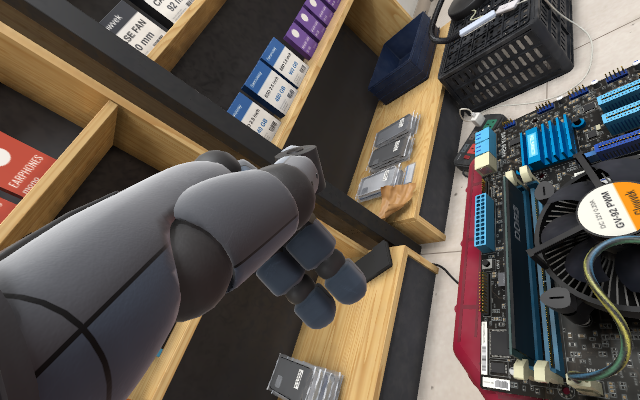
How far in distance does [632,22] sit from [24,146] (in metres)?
1.40

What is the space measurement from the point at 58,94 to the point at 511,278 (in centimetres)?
87.5

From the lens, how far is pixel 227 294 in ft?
2.93

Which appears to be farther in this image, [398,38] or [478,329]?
[398,38]

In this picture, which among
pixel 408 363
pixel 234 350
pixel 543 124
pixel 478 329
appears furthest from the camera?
pixel 234 350

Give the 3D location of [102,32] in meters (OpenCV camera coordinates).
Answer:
(-0.402, -0.310, 0.596)

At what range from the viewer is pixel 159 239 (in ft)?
0.21

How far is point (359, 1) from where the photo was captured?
1322 millimetres

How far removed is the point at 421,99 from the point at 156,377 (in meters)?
1.10

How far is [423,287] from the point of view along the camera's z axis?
836 millimetres

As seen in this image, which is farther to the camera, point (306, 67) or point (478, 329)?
point (306, 67)

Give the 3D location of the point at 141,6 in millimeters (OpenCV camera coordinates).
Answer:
(-434, -471, 783)

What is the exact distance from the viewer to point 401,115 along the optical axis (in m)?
1.20

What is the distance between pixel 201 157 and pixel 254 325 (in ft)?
2.95

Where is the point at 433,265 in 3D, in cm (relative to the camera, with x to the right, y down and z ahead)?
(30.6, 17.7, 86.9)

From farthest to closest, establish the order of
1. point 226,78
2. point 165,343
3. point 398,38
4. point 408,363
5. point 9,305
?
point 398,38 > point 226,78 > point 408,363 > point 165,343 > point 9,305

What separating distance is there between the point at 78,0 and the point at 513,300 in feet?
3.76

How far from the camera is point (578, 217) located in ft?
0.58

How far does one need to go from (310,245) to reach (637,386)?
0.601 feet

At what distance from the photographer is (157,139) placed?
0.72 m

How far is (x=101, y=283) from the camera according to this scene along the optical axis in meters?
0.05

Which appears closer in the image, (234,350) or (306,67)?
(234,350)

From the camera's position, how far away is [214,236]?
7.2 cm
